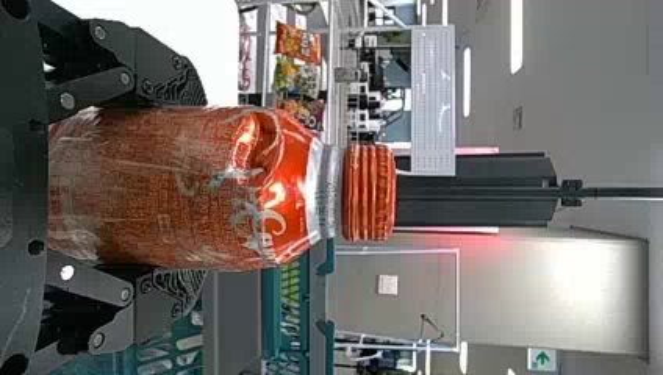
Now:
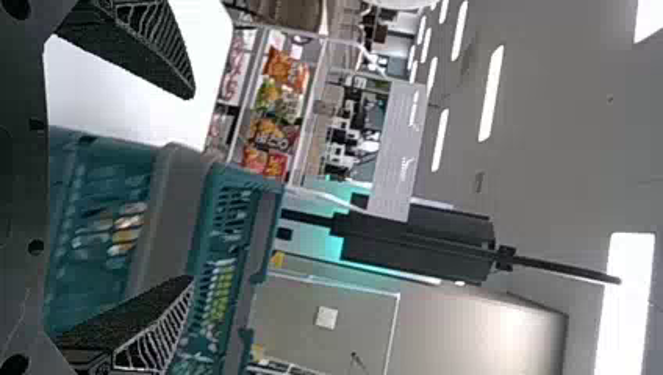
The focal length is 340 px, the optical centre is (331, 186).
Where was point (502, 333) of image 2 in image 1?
[576, 270]
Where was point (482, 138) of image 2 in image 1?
[514, 69]
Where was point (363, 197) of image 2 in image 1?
[404, 159]
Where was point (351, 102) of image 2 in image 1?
[365, 64]
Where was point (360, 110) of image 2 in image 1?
[376, 69]
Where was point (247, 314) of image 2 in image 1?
[324, 307]
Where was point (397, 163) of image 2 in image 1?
[434, 115]
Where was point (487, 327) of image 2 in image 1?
[557, 266]
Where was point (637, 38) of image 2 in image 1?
out of view
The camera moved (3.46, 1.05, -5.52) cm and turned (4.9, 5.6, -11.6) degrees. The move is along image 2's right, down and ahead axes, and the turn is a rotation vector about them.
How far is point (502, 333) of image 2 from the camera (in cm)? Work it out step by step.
In image 1: (576, 270)
Lens distortion: small
With the camera's turn undone = (576, 270) rotated by (-4.9, -5.6, 11.6) degrees = (512, 339)
Disparity in x = 512 - 502 = 10 px
Pixels from centre = 512 - 331 = 181 px
Depth = (focal length * move right - pixels from centre * move ahead) / disparity = (340 * 3.46 - 181 * (-5.52)) / 10 = (1176.4 - (-999.12)) / 10 = 2175.52 / 10 = 217.6 cm
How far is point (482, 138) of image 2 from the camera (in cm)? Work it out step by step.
In image 1: (514, 69)
Lens distortion: small
With the camera's turn undone = (514, 69) rotated by (-4.9, -5.6, 11.6) degrees = (485, 138)
Disparity in x = 485 - 482 = 3 px, too small to triangulate
Depth by eye: about 424.4 cm
